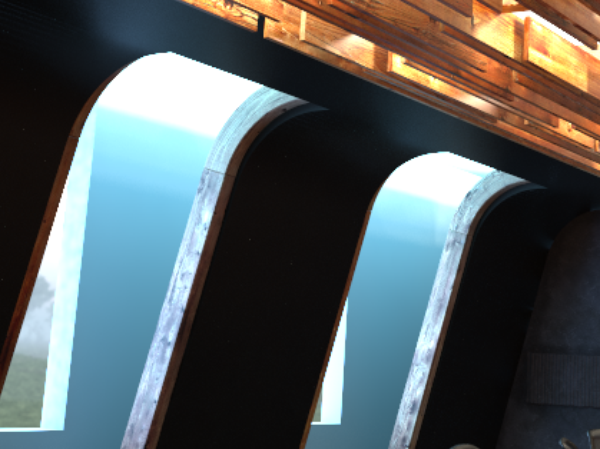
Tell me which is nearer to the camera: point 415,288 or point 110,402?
point 110,402

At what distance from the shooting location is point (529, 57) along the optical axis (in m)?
5.46

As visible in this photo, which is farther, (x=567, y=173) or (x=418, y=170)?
(x=418, y=170)

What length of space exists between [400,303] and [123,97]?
13.6 feet

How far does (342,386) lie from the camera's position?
11065mm

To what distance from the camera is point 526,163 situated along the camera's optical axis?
9046 mm

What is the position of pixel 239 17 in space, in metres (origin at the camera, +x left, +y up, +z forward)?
(0.25, 0.86, 5.20)

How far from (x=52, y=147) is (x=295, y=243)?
2.37 m

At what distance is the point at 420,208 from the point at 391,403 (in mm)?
1879

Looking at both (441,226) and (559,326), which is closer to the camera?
(559,326)

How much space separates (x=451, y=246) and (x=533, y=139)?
307cm

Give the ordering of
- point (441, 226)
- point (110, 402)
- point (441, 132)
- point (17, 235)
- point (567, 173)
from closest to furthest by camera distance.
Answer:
point (17, 235), point (441, 132), point (110, 402), point (567, 173), point (441, 226)

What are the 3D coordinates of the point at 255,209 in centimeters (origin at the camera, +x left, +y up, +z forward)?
(28, 10, 803)

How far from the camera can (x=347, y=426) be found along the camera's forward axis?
1112cm

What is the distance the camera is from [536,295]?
1181 cm

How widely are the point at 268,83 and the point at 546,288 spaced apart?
18.6 ft

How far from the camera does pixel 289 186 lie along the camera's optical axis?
325 inches

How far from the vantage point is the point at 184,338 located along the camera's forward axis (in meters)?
7.85

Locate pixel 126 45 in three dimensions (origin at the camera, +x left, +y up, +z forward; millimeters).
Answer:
(855, 887, 6183)

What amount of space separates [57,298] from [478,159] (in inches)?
120

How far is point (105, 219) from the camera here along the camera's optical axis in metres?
8.60

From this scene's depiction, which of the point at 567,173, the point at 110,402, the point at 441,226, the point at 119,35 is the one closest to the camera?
the point at 119,35

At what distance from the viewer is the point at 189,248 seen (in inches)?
308
